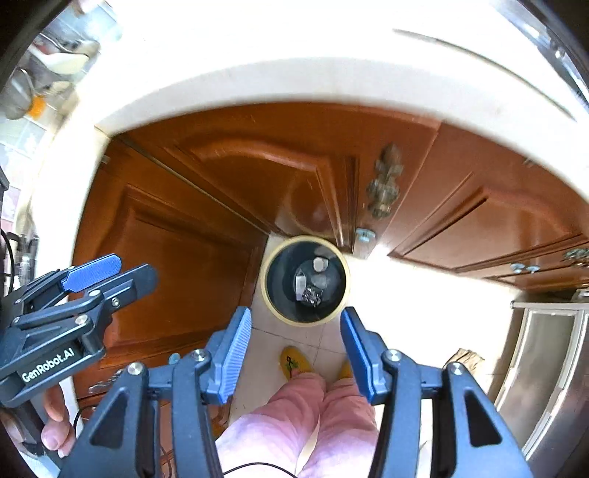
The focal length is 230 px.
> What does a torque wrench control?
How tightly a fastener is turned
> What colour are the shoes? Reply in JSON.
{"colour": "yellow"}
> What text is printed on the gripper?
GenRobot.AI
> What depth would a depth sensor at the camera report for the surface at (x=417, y=133)? [millimeters] Answer in a sentence.
The range from the camera to the surface at (x=417, y=133) is 118 mm.
> Is it the case that the surface at (x=426, y=359) is closer to the camera than the surface at (x=302, y=206)? Write 1 for yes and 0 for no.
0
> Next: the surface at (x=436, y=278) or the surface at (x=437, y=258), which is closer to the camera? Answer in a sentence.
Between the surface at (x=437, y=258) and the surface at (x=436, y=278), the nearer to the camera turns out to be the surface at (x=437, y=258).
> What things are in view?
There are wooden cabinets, a white countertop, a round bin, black grippers with blue tips, and a person's legs and feet.
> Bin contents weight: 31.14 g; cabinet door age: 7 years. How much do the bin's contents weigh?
31.14 g
> Need the camera-distance difference: the trash at (x=311, y=288) minus the surface at (x=369, y=340). [millimeters] Answer in a sentence.
The depth gap between the surface at (x=369, y=340) and the farther trash at (x=311, y=288) is 701 mm.
